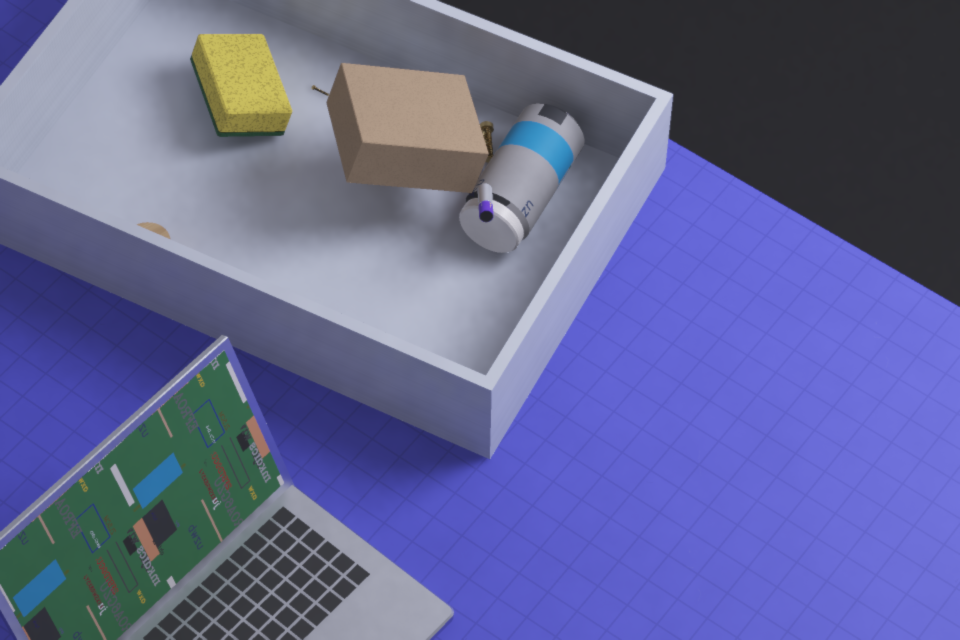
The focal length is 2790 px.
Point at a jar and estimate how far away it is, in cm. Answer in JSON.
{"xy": [523, 176], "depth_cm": 278.7}
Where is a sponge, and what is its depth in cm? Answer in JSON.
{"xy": [240, 85], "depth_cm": 286.8}
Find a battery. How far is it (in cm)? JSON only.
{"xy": [485, 202], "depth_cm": 273.8}
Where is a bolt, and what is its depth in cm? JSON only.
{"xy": [487, 136], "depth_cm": 289.1}
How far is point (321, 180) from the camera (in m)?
2.871
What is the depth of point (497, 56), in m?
2.859
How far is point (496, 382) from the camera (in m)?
2.591
